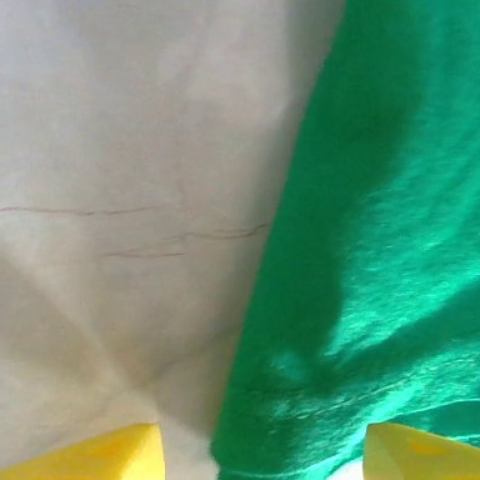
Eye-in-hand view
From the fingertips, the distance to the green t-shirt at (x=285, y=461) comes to 1.1 cm.
